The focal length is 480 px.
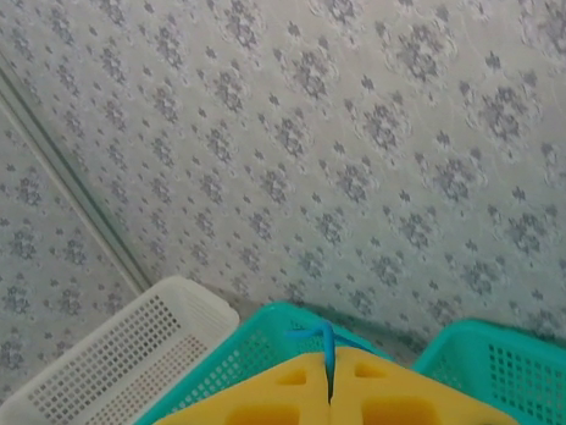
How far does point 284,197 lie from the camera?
0.601m

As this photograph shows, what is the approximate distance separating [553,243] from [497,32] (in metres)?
0.210

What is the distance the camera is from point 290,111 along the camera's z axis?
0.509 meters

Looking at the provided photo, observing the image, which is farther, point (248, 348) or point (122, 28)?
point (248, 348)

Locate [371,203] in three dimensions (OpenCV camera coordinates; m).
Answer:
(0.099, -0.010, 0.527)

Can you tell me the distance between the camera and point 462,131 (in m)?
0.412

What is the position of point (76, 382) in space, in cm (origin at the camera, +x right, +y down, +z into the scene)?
(-34.4, 28.4, 83.5)

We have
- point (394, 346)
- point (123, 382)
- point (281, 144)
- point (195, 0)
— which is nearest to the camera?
point (195, 0)

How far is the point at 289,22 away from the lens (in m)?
0.442

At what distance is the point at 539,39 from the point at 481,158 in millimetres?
117

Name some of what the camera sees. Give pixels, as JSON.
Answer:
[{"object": "short blue strand", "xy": [328, 345]}]

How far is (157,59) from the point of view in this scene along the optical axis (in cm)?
57.0

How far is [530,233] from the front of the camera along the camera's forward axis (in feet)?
1.441

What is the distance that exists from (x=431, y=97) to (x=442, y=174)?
0.082 metres

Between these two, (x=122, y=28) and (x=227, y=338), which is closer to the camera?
(x=122, y=28)

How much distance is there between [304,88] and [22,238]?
0.575 metres

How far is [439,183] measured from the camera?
1.513ft

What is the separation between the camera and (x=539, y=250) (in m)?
0.445
